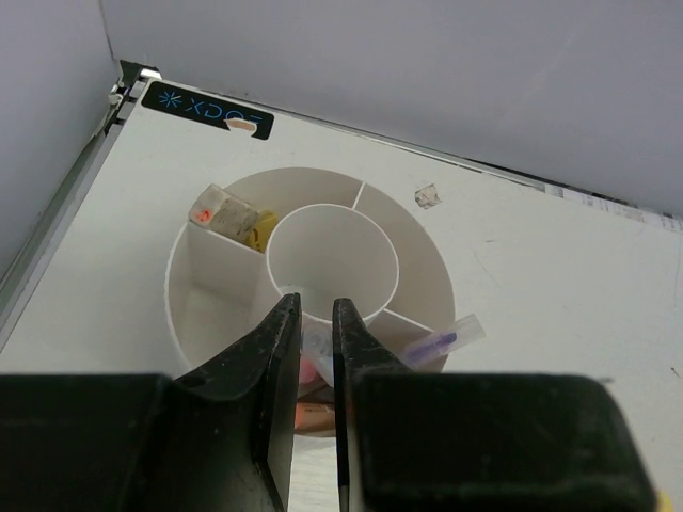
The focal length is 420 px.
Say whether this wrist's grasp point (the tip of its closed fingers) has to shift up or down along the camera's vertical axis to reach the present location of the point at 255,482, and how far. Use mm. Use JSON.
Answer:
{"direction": "down", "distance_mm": 21}

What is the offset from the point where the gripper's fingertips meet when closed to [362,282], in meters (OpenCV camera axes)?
(0.020, -0.005, 0.067)

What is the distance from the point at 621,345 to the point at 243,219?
0.34m

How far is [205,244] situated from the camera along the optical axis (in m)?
0.22

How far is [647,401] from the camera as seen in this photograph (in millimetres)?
342

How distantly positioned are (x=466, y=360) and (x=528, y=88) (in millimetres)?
253

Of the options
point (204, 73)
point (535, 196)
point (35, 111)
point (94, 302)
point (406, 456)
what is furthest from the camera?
point (535, 196)

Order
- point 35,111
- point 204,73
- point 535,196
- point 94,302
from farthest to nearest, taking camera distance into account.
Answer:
point 535,196 > point 204,73 > point 35,111 > point 94,302

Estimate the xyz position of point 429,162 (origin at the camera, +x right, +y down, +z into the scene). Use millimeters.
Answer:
(94, -95, 410)

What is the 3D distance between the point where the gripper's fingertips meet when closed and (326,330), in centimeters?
2.9

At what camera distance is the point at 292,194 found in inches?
9.88

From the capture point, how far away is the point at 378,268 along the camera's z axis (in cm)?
20.5

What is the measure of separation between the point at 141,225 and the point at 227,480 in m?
0.28

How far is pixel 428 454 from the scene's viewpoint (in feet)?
0.10

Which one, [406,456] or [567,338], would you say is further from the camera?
[567,338]

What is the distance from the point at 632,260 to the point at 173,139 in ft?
1.49

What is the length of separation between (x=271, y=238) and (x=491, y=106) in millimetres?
310

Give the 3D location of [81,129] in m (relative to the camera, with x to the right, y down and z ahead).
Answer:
(-0.218, -0.113, 0.360)

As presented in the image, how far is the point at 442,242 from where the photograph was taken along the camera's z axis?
14.40 inches

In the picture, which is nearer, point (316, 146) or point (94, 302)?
point (94, 302)

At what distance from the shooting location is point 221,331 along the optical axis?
10.65 inches

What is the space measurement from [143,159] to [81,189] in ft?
0.17

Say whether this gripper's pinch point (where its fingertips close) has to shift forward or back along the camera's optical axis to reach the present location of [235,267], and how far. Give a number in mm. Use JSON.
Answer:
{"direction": "forward", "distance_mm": 81}

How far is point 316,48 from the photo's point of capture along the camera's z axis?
360mm

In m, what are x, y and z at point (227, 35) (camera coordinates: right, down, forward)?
(-0.090, -0.192, 0.355)

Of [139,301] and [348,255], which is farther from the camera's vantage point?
[139,301]

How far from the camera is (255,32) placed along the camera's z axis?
351 millimetres
